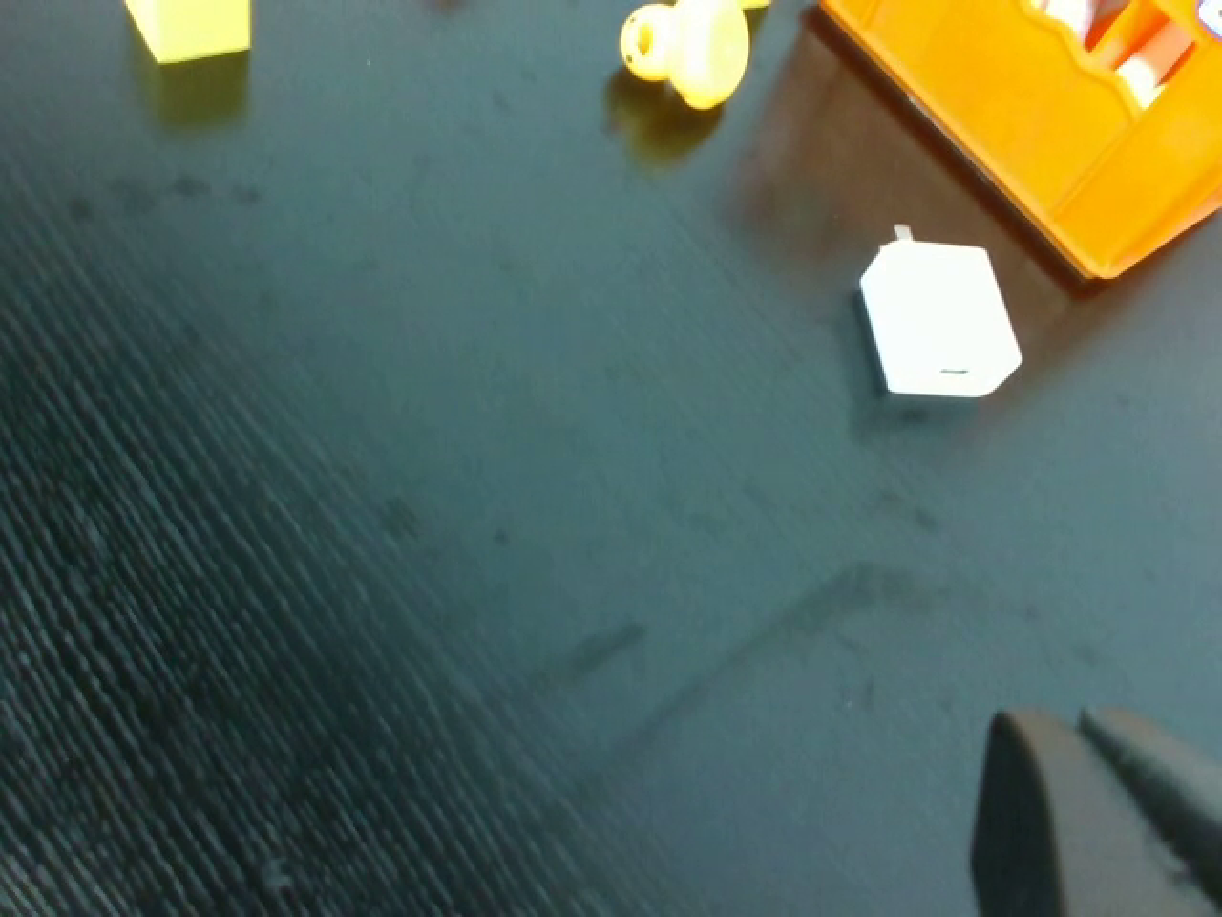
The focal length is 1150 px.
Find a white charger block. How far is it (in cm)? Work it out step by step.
Position in the image: (942, 323)
Endpoints: (867, 332), (1001, 293)
Size in the image = √((1001 − 867)² + (332 − 293)²) = 140 px
Actual size ≈ 5.2 cm
Depth = focal length × actual size ÷ size in the image = 1150 × 5.2 ÷ 140 = 42.7 cm
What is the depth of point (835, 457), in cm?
42.2
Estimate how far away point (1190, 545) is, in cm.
45.0
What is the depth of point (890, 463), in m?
0.428
